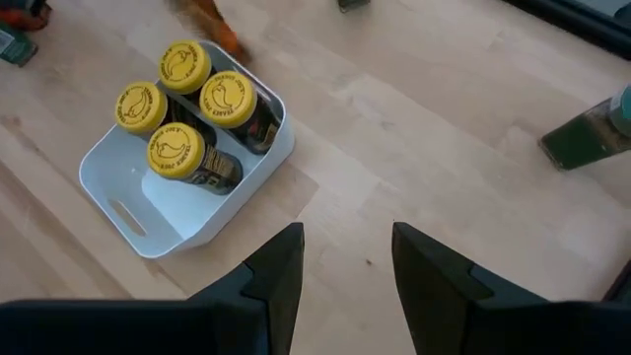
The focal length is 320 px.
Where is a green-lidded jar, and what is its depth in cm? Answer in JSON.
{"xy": [593, 138], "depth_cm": 26.4}
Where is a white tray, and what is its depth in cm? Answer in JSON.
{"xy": [180, 215], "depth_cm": 37.6}
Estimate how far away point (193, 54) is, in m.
0.28
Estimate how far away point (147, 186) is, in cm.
39.0
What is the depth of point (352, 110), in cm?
37.1
